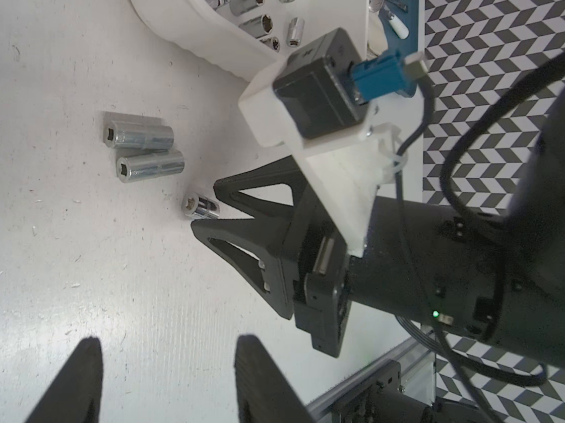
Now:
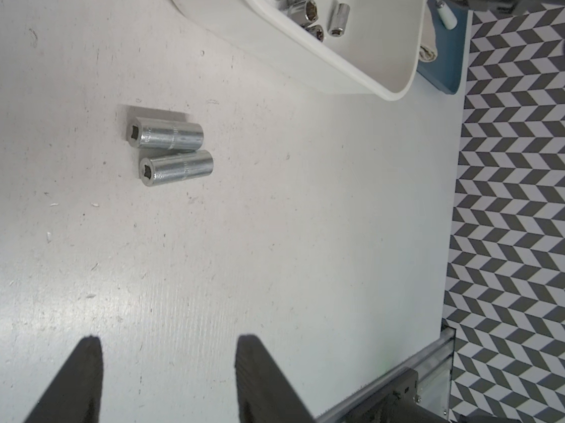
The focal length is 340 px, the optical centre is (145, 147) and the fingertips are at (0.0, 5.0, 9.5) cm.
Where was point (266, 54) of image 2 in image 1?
[226, 62]
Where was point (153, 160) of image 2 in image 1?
[129, 159]
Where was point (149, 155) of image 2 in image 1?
[125, 155]
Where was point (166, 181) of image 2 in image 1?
[141, 177]
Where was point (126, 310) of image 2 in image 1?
[109, 300]
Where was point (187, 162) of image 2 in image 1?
[161, 162]
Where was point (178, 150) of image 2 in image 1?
[151, 150]
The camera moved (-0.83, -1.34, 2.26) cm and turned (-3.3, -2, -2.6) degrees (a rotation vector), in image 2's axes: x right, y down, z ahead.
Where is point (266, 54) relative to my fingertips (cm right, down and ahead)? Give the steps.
In image 1: (226, 62)
Lens distortion: small
Without the rotation = (226, 62) rotated by (3.3, 2, 2.6) degrees = (244, 44)
Parallax in x = 244 - 266 = -22 px
Pixels from centre = 244 - 145 = 99 px
Depth = (focal length · move right - pixels from centre · move ahead) / parallax = (340 · (-0.83) - 99 · 2.26) / (-22) = (-282.2 - 223.74) / (-22) = -505.94 / (-22) = 23.0 cm
Right of the camera ≈ 8.2 cm
Down from the camera ≈ -5.9 cm
From the fingertips = (right, down, depth) - fingertips = (8.2, -5.9, 23.0) - (0.0, 5.0, 9.5) = (8.2, -10.9, 13.5) cm
Between the fingers? no
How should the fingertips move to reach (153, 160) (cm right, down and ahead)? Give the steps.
In image 1: (129, 159)
Lens distortion: small
Without the rotation = (129, 159) rotated by (3.3, 2, 2.6) degrees = (141, 139)
Parallax in y = 139 - 160 = -21 px
Pixels from centre = 139 - 147 = -8 px
Depth = (focal length · move down - pixels from centre · move ahead) / parallax = (340 · (-1.34) - (-8) · 2.26) / (-21) = (-455.6 - (-18.08)) / (-21) = -437.52 / (-21) = 20.8 cm
Right of the camera = (x - centre x) · depth / focal length = (153 - 145) · 20.8 / 340 = 0.5 cm
Down from the camera = (y - centre y) · depth / focal length = (160 - 147) · 20.8 / 340 = 0.8 cm
From the fingertips = (right, down, depth) - fingertips = (0.5, 0.8, 20.8) - (0.0, 5.0, 9.5) = (0.5, -4.2, 11.3) cm
Between the fingers? no
